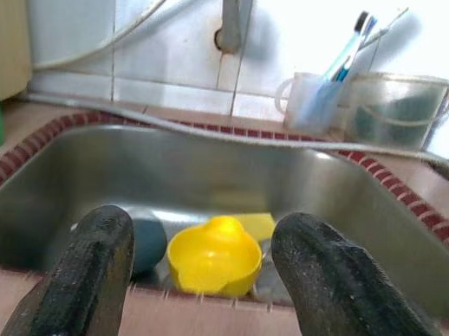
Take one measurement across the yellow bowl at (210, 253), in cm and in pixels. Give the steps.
Physical size ≈ 10.5 cm
Edge pixels: (167, 249), (260, 259)
Size in pixels = √((260 − 167)² + (259 − 249)²) = 94 px
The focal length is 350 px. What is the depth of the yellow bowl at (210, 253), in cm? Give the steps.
Depth = focal length × physical size / size in pixels = 350 × 10.5 / 94 = 39.1 cm
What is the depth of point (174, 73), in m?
0.521
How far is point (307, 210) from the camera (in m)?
0.504
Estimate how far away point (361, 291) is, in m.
0.064
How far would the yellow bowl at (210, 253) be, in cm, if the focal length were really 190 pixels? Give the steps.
Depth = focal length × physical size / size in pixels = 190 × 10.5 / 94 = 21.2 cm
